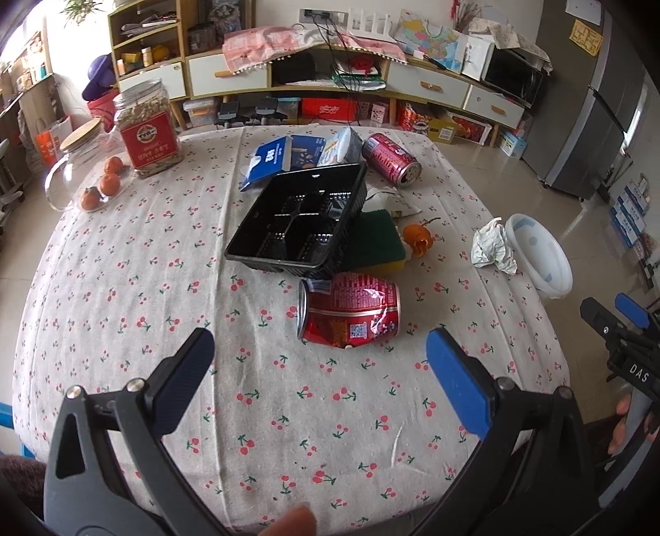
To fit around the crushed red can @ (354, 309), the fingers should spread 8 centimetres.
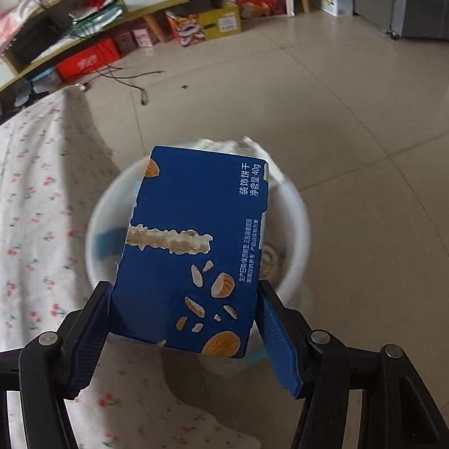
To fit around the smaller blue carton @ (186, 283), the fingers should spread 6 centimetres.
